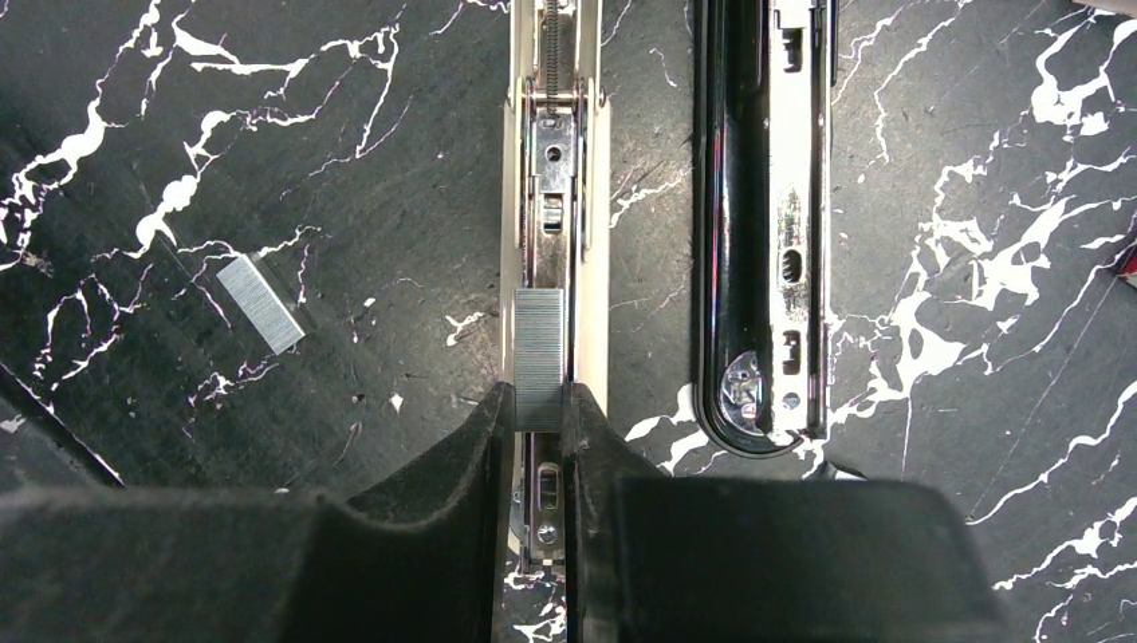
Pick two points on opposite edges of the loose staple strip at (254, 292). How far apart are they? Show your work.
Actual size ≈ 3.3 cm
Endpoints: (231, 261), (293, 345)
Size in the image = √((293 - 231)² + (345 - 261)²) = 104 px
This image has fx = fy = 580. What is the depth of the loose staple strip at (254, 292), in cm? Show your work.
Depth = focal length × actual size / size in the image = 580 × 3.3 / 104 = 18.4 cm
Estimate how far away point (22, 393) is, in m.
0.20
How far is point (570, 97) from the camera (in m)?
0.15
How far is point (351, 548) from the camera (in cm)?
4.1
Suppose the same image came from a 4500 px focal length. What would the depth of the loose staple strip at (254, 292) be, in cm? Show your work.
Depth = focal length × actual size / size in the image = 4500 × 3.3 / 104 = 142.8 cm
